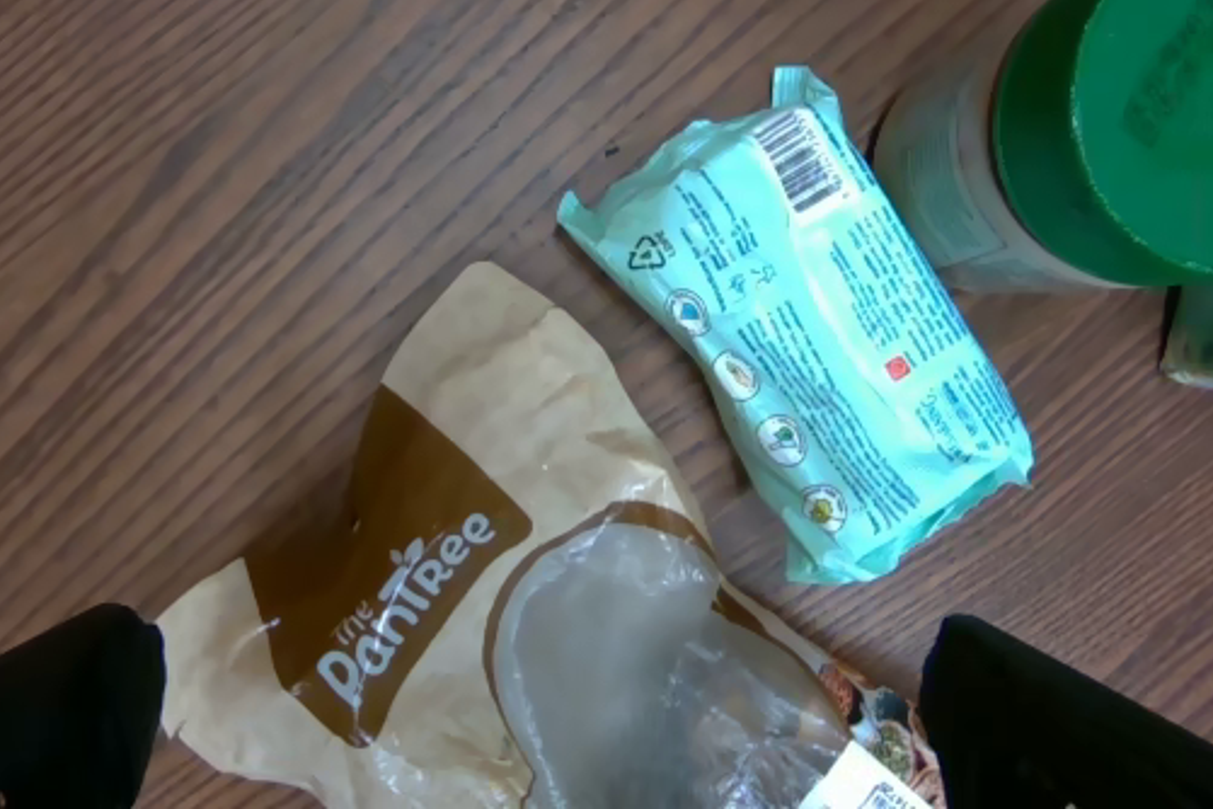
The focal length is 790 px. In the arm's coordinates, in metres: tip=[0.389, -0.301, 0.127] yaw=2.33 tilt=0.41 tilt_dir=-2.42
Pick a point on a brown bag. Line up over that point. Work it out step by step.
Brown bag: pixel (444, 531)
Spot straight below the gripper: (520, 494)
Error right in the picture: about -0.019 m
Error up in the picture: about -0.008 m
Picture right, in the arm's axes = (cos(yaw), sin(yaw)) = (cos(2.33), sin(2.33)) = (-0.688, 0.725)
Picture up, in the arm's axes = (-sin(yaw), cos(yaw)) = (-0.725, -0.688)
Move = error right * picture right + error up * picture up = -0.019 * (-0.688, 0.725) + (-0.008) * (-0.725, -0.688) = (0.019, -0.008) m
New position = tip + move = (0.389, -0.301) + (0.019, -0.008) = (0.408, -0.309) m
Distance to move = sqrt(0.019^2 + (-0.008)^2) = 0.021 m
Lined up already (within 0.02 m)? 0.021 >= 0.02, so no
